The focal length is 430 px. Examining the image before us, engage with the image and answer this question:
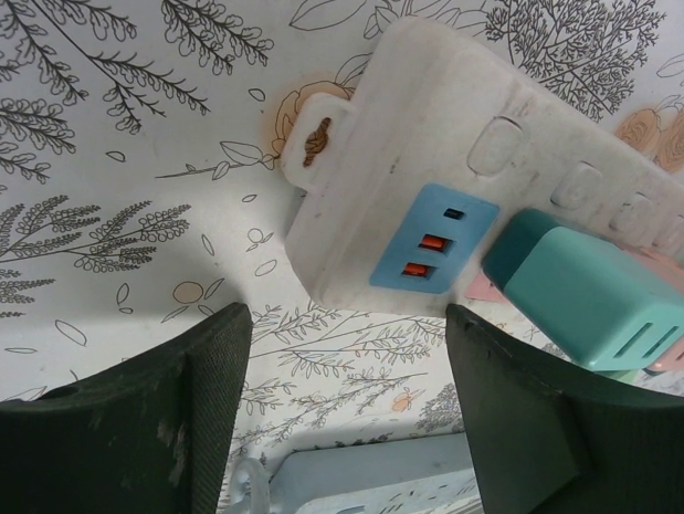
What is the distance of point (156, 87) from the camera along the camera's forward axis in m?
0.100

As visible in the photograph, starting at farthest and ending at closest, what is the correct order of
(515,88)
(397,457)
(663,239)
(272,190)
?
(397,457), (663,239), (272,190), (515,88)

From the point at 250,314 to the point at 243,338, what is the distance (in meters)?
0.011

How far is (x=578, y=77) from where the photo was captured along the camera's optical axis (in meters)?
0.153

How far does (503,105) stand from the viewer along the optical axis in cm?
10.3

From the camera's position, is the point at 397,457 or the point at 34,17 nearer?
the point at 34,17

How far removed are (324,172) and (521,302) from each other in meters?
0.066

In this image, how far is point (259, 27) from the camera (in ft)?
0.333

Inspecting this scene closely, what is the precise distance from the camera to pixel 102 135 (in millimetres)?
101

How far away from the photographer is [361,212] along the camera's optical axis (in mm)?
107

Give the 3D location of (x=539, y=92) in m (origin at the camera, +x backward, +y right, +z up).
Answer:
(-0.106, 0.049, 0.041)

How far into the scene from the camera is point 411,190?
0.108m

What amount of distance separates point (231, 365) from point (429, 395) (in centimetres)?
15.4

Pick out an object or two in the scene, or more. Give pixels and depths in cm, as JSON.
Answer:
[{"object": "white power strip", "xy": [433, 134], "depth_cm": 10.0}]

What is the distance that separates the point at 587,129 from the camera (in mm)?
120

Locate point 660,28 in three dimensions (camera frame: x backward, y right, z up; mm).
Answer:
(-155, 115, 83)

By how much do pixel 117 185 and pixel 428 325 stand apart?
14.7cm

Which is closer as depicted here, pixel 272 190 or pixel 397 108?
pixel 397 108
